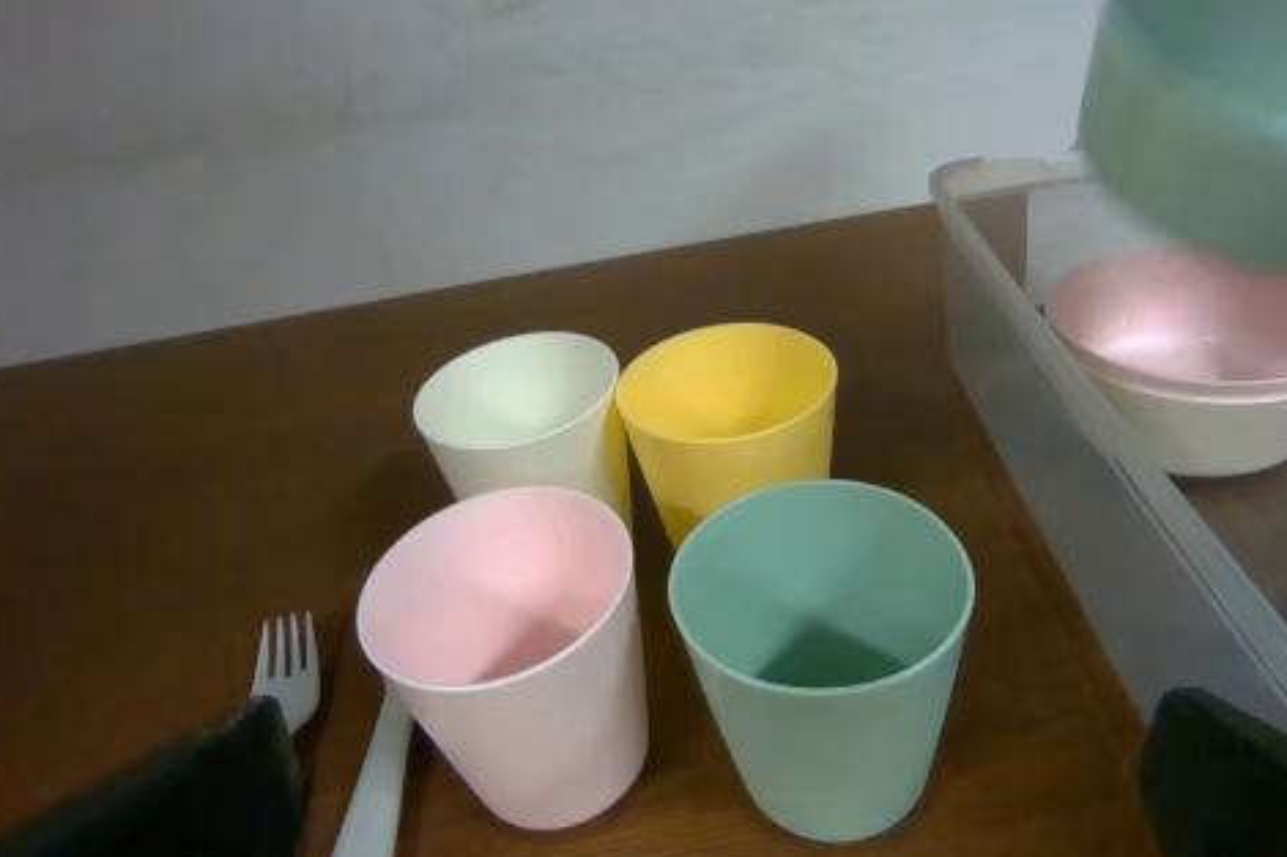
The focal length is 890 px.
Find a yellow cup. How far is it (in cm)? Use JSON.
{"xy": [732, 387], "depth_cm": 34.6}
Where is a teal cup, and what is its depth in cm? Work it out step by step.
Location: (822, 570)
Endpoints: (781, 488), (909, 809)
Apparent span = sqrt((909 - 781)**2 + (809 - 488)**2) = 346 px
True span ~ 9.7 cm
Depth = focal length * true span / apparent span = 890 * 9.7 / 346 = 25.0 cm
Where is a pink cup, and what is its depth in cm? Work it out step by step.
Location: (499, 639)
Endpoints: (485, 493), (518, 826)
Apparent span = sqrt((518 - 485)**2 + (826 - 493)**2) = 335 px
True span ~ 9.8 cm
Depth = focal length * true span / apparent span = 890 * 9.8 / 335 = 26.0 cm
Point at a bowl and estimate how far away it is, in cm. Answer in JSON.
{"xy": [1225, 26], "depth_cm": 29.7}
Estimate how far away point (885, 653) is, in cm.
27.4
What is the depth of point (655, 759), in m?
0.29
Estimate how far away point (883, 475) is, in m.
0.39
